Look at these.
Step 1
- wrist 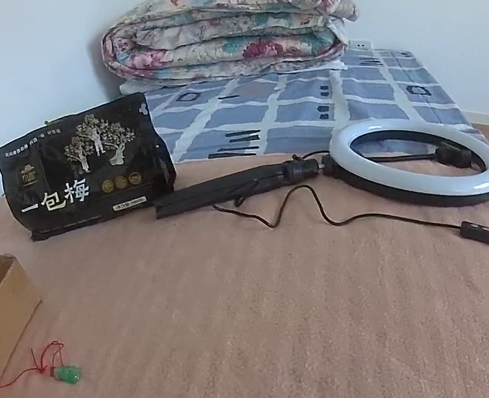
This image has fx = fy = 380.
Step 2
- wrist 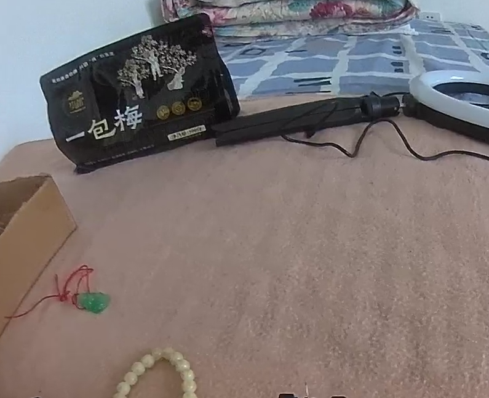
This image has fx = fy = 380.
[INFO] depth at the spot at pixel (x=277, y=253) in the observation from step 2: 258 mm
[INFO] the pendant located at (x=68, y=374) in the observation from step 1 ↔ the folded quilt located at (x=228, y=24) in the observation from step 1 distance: 1007 mm
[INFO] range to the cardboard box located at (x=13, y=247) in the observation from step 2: 288 mm
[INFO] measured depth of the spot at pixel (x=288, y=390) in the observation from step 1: 242 mm
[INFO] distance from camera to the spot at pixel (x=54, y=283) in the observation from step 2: 300 mm
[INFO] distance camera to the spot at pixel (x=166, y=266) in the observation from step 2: 276 mm
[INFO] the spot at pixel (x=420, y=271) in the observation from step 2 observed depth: 215 mm
